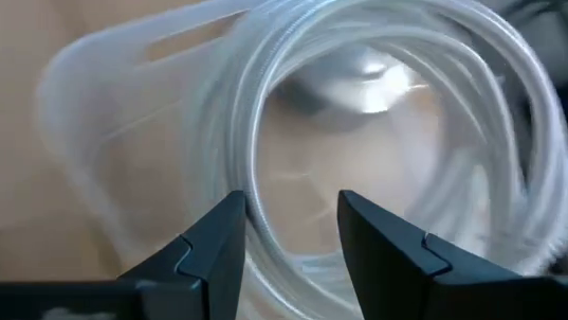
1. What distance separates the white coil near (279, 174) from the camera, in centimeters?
Maybe 22.2 centimeters.
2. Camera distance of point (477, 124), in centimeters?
I'd estimate 14.7 centimeters.
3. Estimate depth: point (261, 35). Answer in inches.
Roughly 4.7 inches from the viewpoint.
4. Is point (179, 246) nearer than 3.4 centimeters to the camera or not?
no
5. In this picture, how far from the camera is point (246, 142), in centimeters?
11.1 centimeters, roughly.
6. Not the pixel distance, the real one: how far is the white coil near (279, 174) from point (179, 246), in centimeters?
approx 15.3 centimeters
